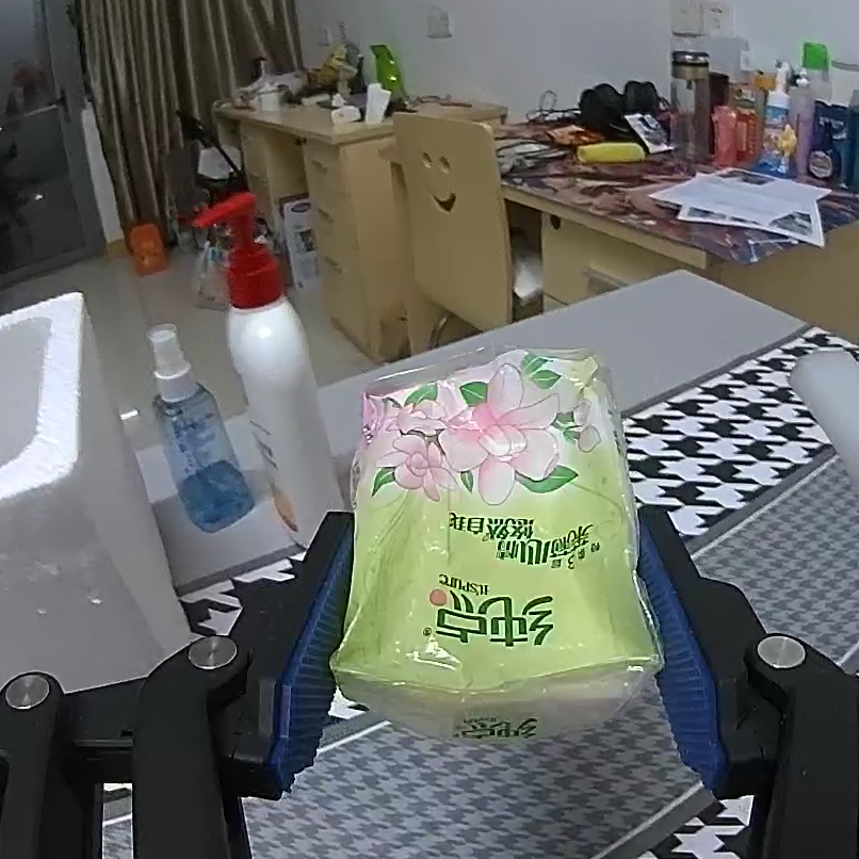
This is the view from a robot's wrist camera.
(1) If every pixel's x were replaced by width minus x, which side would the small blue spray bottle at <192, 436> land on, right or left?
Solution: Right.
(2) To increase the gap between the tall white pump bottle at <272, 393> and the green tissue pack at <490, 553> by moving only the tall white pump bottle at <272, 393>, do I sweep it left or right in the image?
Solution: Left.
(3) A box must be placed so both the pale white foam strip at <853, 415> and the tall white pump bottle at <272, 393> are to its right in the image. Which one should it sit just beside, the pale white foam strip at <853, 415> or the tall white pump bottle at <272, 393>?
Solution: The tall white pump bottle.
(4) If the small blue spray bottle at <192, 436> had to be moved to sit on the centre marker, should it go left or right?
Solution: Right.
(5) Would the pale white foam strip at <853, 415> need a longer hook than the tall white pump bottle at <272, 393> to pull it in to the camera?
Solution: No.
